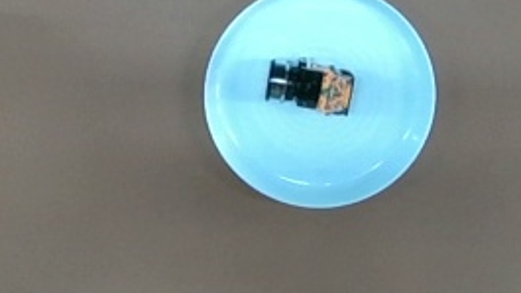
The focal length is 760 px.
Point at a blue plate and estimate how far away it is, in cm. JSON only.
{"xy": [305, 158], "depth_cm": 63.3}
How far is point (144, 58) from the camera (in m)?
0.631
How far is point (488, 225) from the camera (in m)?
0.642
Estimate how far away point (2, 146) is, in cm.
64.6
